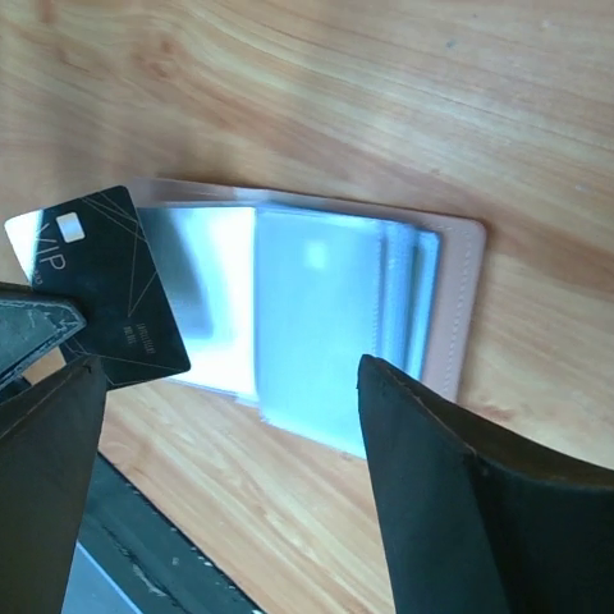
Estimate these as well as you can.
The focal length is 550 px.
jaw tips to the black card marked VIP seen at (94, 269) forward along the gripper's axis - 6.9 centimeters
lateral move to align with the black card marked VIP seen at (94, 269) - 4.8 centimeters left
